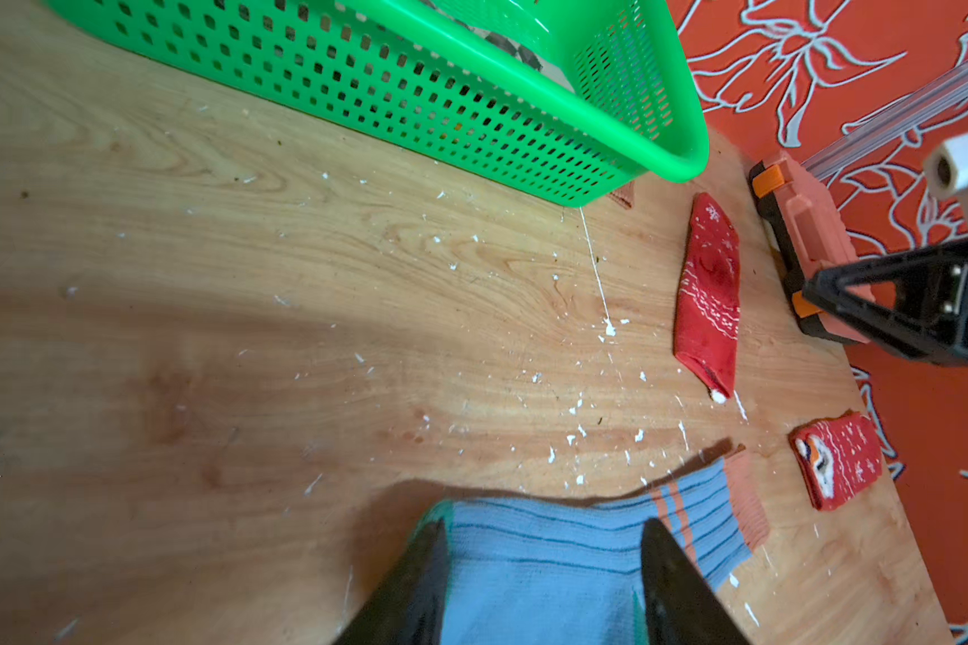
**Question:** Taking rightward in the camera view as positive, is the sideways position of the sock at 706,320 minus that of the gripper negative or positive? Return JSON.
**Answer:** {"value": "positive"}

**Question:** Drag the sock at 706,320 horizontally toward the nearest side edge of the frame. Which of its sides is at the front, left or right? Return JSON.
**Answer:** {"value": "right"}

